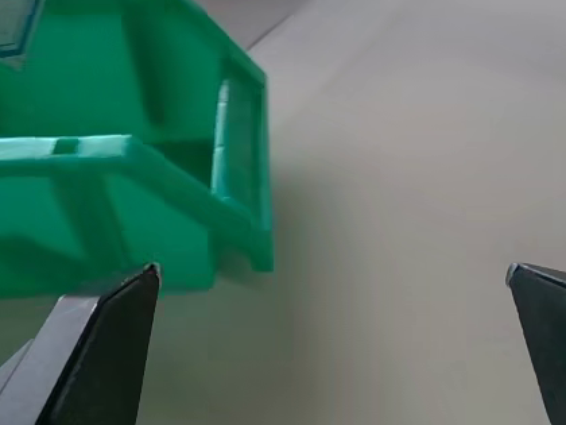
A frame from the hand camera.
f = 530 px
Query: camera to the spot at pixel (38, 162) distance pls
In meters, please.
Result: 0.149 meters
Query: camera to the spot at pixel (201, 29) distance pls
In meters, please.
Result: 0.231 meters
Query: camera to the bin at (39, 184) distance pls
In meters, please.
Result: 0.160 meters
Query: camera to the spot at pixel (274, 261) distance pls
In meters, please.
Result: 0.219 meters
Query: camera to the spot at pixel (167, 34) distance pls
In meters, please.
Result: 0.231 meters
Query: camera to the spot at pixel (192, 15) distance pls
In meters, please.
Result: 0.227 meters
